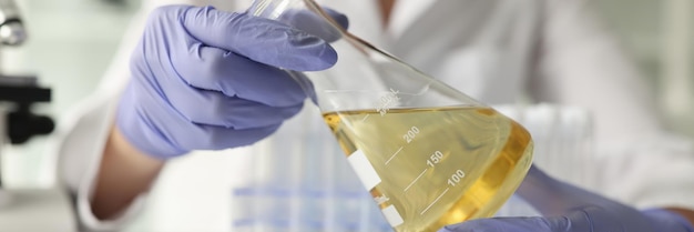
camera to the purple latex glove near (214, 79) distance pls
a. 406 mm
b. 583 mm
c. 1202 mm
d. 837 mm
b.
